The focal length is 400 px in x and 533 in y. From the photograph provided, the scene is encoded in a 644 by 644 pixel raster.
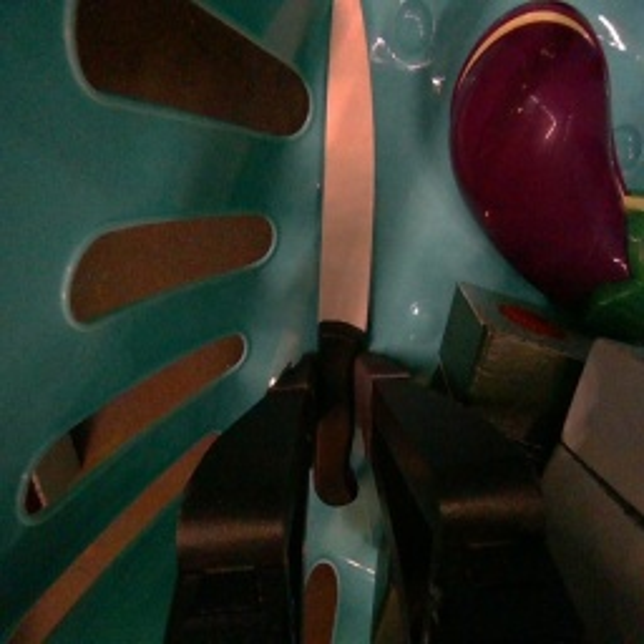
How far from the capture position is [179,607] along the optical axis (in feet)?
0.215

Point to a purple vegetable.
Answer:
[542, 152]

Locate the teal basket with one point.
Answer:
(139,152)

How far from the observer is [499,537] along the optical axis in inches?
2.79

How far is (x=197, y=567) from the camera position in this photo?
69mm

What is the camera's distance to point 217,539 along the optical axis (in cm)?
6.9

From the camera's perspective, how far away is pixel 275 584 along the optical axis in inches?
2.67

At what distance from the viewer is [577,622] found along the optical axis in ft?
0.205

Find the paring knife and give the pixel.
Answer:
[345,177]

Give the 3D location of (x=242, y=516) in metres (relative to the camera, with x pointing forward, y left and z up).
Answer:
(0.070, 0.014, -0.026)

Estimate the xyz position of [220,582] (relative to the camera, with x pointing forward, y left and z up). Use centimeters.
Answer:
(6.8, 1.8, -3.4)

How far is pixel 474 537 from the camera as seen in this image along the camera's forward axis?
7.1 centimetres

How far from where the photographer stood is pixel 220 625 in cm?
6.4
